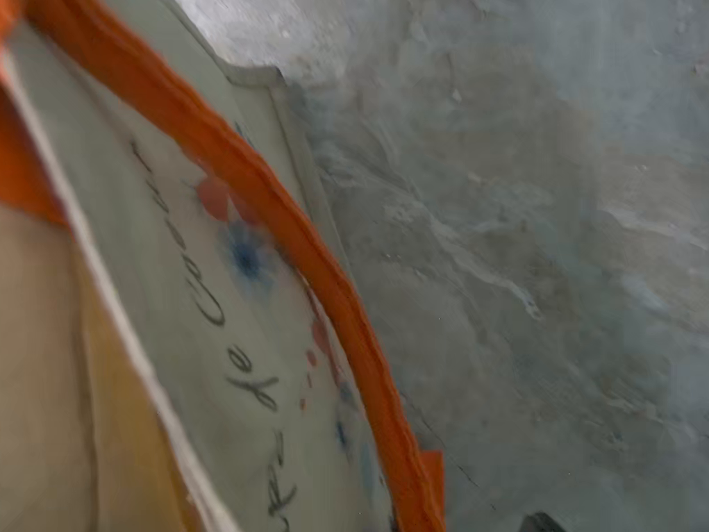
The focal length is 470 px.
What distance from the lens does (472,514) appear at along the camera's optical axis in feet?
0.981

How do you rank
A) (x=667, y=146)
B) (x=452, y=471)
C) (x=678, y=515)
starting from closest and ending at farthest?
1. (x=452, y=471)
2. (x=678, y=515)
3. (x=667, y=146)

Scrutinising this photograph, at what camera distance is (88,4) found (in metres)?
0.072

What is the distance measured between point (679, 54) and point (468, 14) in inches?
6.06

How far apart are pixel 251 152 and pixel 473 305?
241 mm

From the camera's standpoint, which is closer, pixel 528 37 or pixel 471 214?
pixel 471 214

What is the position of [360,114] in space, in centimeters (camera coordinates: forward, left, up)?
(32.4, -0.1, 9.6)

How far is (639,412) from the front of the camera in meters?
0.327

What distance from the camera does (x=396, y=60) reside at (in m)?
0.334

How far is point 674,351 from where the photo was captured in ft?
1.104

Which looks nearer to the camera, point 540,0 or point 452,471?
point 452,471

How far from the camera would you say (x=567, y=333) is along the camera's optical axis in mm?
325

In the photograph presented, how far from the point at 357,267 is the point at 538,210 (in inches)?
5.06

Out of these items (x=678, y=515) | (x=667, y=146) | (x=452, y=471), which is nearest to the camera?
(x=452, y=471)

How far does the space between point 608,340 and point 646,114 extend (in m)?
0.151

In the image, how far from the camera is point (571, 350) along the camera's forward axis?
1.064 feet

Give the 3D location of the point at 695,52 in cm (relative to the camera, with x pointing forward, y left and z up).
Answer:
(37.1, -24.0, 14.2)

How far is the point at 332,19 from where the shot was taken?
331 mm

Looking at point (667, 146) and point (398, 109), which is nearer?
point (398, 109)

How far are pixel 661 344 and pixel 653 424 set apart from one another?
49mm

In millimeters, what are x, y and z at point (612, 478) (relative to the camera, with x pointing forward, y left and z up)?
(318, -161, -127)

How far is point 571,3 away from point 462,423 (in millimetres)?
286

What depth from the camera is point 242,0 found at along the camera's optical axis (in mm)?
322
